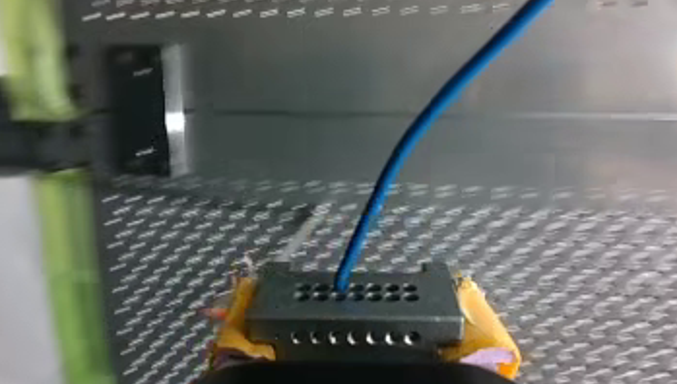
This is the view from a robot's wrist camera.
1. Depth estimate for the grey connector at <357, 303>, please. (in m) Answer in JSON.
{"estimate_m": 0.113}
2. The spot at pixel <78, 76> from the spot at pixel <544, 260>, distance? (in m) Answer in JSON.
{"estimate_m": 0.381}
3. Please report the distance between the lens and the spot at pixel <557, 231>. (in m) Answer in JSON.
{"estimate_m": 0.417}
4. Which of the spot at pixel <78, 76> and the spot at pixel <668, 92> is the camera farther from? Answer in JSON.
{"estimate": "spot at pixel <78, 76>"}
5. Say which is more distant from the camera: the spot at pixel <175, 272> or the spot at pixel <544, 260>. Answer in JSON.
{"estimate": "spot at pixel <175, 272>"}
6. I want to know how far the spot at pixel <111, 2> is from the camera. (in m) Answer in JSON.
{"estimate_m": 0.444}
7. depth of the spot at pixel <103, 187>
(in m) Answer in JSON.
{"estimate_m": 0.484}
